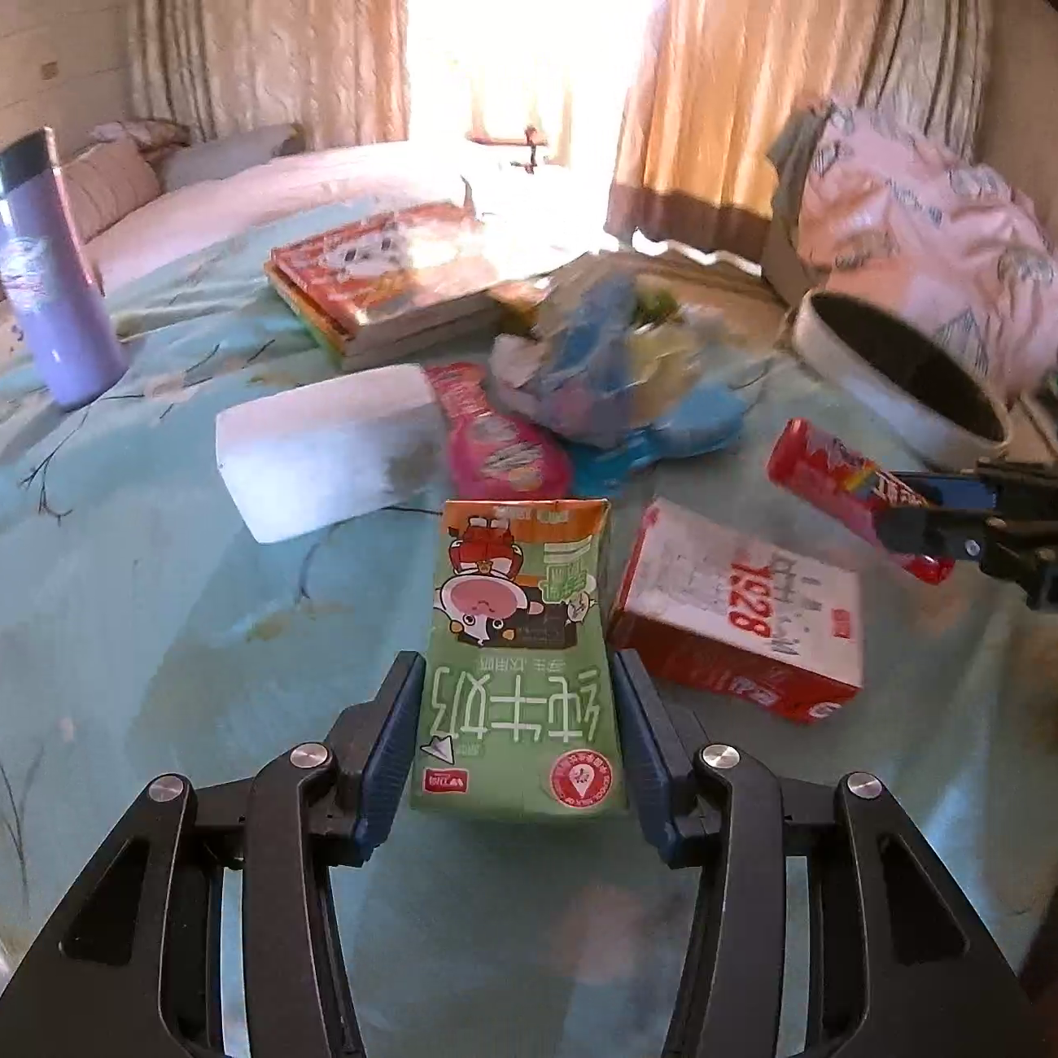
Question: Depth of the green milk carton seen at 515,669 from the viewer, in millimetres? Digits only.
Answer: 111

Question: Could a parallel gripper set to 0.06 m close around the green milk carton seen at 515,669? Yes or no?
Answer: Yes.

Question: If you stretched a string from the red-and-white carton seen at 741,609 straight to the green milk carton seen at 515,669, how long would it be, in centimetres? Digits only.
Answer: 6.8

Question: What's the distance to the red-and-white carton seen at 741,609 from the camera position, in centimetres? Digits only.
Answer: 13.1

